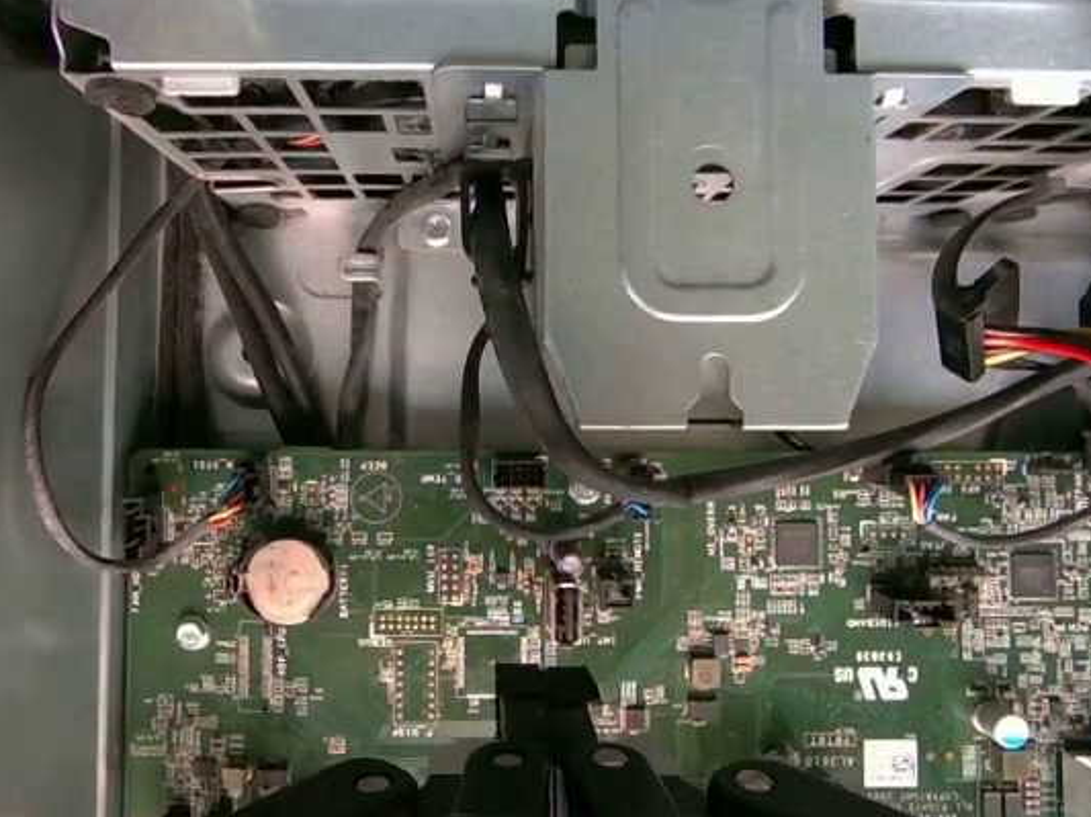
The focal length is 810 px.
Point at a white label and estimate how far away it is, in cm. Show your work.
Position in the image: (889, 758)
Opposite edges: (864, 763), (918, 763)
Span in pixels = 918 - 864 = 54 px
Actual span ~ 1.3 cm
Depth = focal length * actual span / span in pixels = 810 * 1.3 / 54 = 19.5 cm
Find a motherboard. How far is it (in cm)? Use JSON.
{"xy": [791, 625], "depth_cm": 19.6}
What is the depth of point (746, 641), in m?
0.195
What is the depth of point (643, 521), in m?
0.197
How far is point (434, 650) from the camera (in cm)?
19.5
